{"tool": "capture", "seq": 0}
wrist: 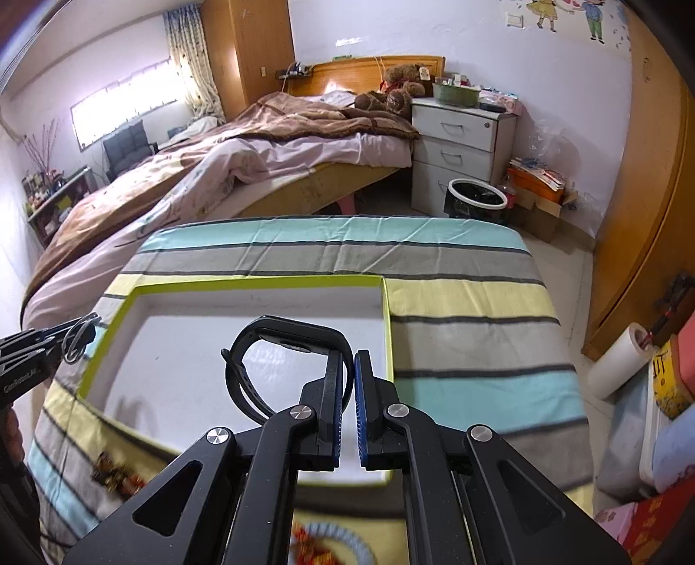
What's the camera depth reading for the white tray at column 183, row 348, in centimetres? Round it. 21 cm
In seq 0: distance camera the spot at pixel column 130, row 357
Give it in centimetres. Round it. 21 cm
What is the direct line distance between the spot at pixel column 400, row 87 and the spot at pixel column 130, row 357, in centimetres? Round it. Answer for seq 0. 140 cm
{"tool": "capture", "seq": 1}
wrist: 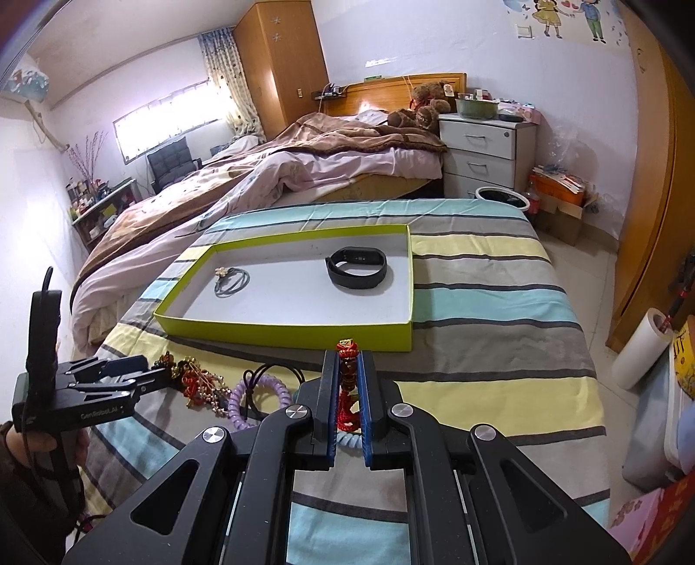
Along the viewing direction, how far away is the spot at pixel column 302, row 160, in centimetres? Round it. 91 cm
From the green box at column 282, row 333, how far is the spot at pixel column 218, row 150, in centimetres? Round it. 302 cm
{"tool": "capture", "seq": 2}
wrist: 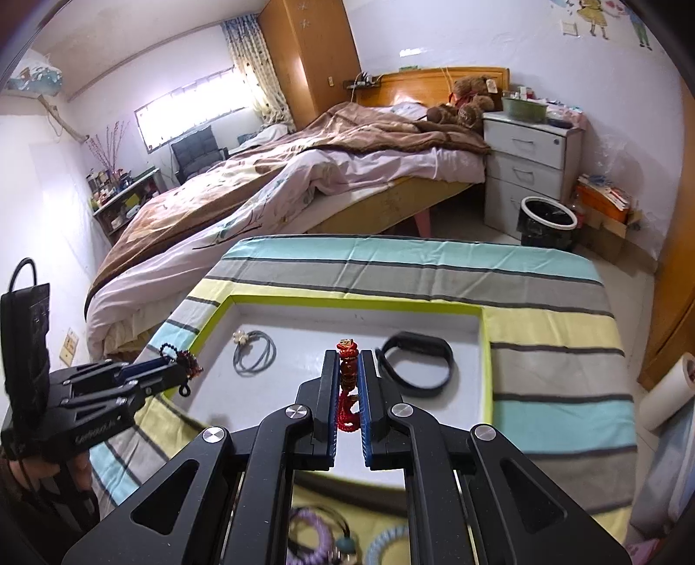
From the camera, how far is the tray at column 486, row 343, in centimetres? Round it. 18 cm
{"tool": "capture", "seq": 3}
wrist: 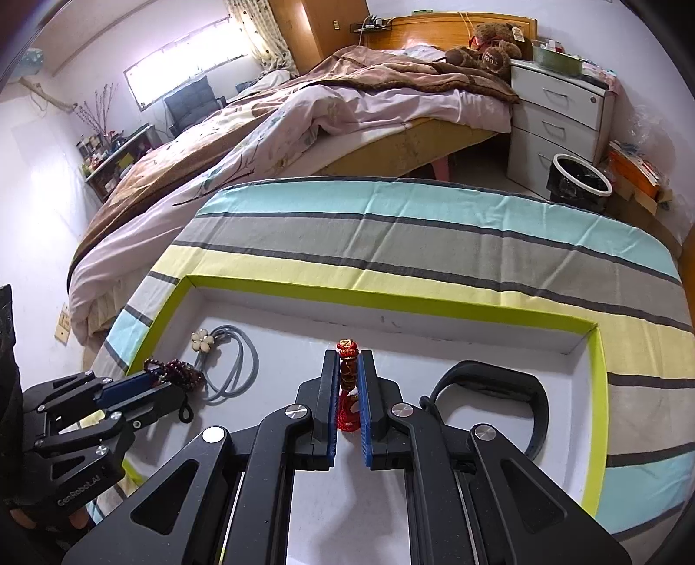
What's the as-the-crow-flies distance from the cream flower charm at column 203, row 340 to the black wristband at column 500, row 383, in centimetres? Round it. 18 cm
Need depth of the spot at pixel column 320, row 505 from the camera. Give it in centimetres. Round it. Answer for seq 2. 15 cm
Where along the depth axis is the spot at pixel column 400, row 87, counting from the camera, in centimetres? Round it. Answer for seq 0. 99 cm
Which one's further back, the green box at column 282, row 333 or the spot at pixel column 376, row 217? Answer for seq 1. the spot at pixel column 376, row 217
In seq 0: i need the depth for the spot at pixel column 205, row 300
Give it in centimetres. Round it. 24 cm
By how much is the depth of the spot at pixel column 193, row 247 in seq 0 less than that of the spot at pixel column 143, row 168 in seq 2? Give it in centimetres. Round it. 160 cm
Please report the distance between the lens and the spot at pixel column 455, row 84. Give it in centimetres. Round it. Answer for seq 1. 111 cm
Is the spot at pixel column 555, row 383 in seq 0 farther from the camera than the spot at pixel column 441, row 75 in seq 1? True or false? false
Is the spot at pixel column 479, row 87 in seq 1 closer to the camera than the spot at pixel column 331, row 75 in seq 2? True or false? true
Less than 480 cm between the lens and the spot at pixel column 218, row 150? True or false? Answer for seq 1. true
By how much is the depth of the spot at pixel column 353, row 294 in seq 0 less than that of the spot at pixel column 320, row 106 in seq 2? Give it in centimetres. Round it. 170 cm
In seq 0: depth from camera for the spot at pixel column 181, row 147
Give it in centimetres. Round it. 141 cm
